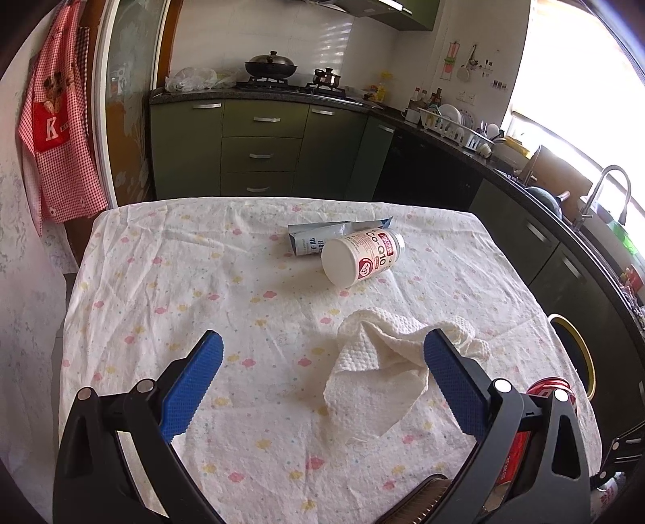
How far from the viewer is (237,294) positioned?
20.7cm

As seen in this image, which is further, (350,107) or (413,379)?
(350,107)

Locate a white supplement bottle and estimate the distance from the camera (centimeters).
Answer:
(363,253), 21.7 centimeters

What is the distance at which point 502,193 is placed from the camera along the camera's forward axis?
0.719 m

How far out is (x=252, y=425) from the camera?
131 millimetres

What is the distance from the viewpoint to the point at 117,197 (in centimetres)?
63.7

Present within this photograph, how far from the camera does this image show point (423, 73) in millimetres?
1326

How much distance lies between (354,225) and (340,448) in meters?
0.228

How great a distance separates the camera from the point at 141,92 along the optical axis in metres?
0.710

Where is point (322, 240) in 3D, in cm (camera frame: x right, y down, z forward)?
(0.3, -2.6, 25.9)

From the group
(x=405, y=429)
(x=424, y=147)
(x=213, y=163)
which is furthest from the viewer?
(x=213, y=163)

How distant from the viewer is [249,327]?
18.6cm

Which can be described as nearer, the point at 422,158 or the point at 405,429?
the point at 405,429

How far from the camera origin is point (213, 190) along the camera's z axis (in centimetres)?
131.3

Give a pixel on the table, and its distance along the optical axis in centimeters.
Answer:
(169, 290), 19.0 centimeters

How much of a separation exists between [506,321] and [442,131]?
1.320 metres

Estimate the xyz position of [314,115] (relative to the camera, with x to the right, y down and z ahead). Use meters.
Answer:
(-0.031, -0.852, 1.231)

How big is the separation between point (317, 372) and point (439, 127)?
149.5 cm

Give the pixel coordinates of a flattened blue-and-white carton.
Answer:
(322, 238)

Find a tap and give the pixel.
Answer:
(594,195)

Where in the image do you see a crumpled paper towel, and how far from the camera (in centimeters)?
[374, 362], 16.2 centimeters

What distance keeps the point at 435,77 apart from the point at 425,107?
0.368m
